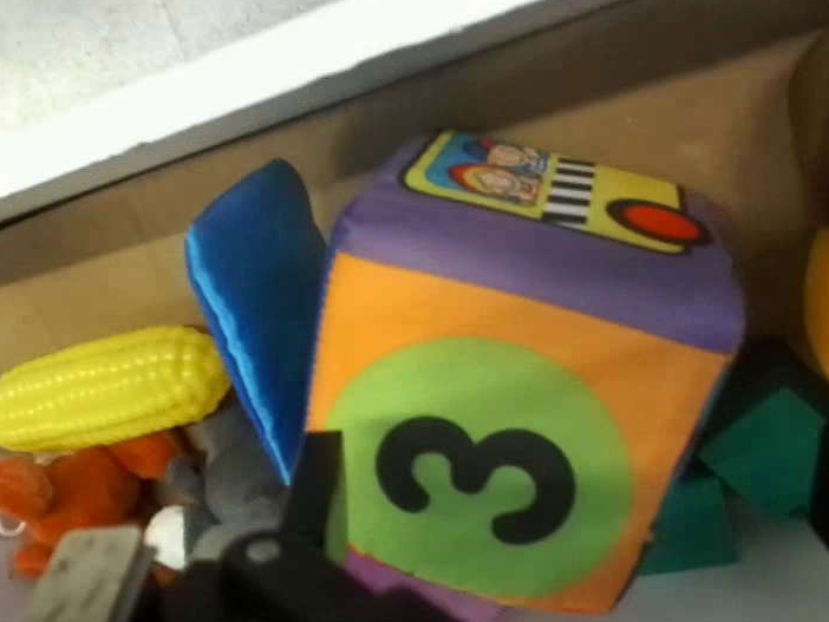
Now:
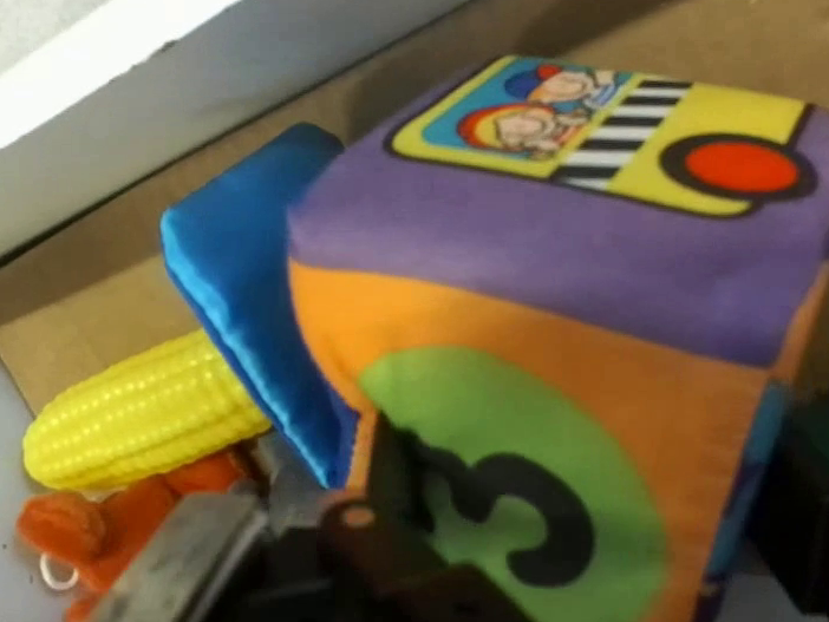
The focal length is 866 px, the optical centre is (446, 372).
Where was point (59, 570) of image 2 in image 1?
[9, 521]
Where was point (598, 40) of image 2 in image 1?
[510, 128]
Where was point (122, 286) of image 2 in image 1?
[78, 275]
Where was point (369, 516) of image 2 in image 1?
[274, 550]
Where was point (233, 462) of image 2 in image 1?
[170, 440]
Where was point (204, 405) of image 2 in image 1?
[147, 399]
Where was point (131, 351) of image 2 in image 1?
[83, 332]
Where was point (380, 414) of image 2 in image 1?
moved
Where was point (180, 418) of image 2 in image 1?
[126, 405]
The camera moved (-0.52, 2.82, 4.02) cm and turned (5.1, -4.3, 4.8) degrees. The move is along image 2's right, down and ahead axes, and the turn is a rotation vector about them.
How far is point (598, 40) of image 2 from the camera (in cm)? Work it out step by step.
In image 1: (510, 128)
Lens distortion: small
With the camera's turn undone = (510, 128) rotated by (-5.1, 4.3, -4.8) degrees = (557, 201)
Disparity in y = 201 - 40 = 161 px
Pixels from centre = 201 - 372 = -171 px
Depth = (focal length * move down - pixels from centre * move ahead) / disparity = (866 * 2.82 - (-171) * 4.02) / 161 = (2442.12 - (-687.42)) / 161 = 3129.54 / 161 = 19.4 cm
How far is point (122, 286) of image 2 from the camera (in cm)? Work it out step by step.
In image 1: (78, 275)
Lens distortion: small
With the camera's turn undone = (78, 275) rotated by (-5.1, 4.3, -4.8) degrees = (151, 381)
Disparity in y = 381 - 286 = 95 px
Pixels from centre = 381 - 372 = 9 px
Depth = (focal length * move down - pixels from centre * move ahead) / disparity = (866 * 2.82 - 9 * 4.02) / 95 = (2442.12 - 36.18) / 95 = 2405.94 / 95 = 25.3 cm
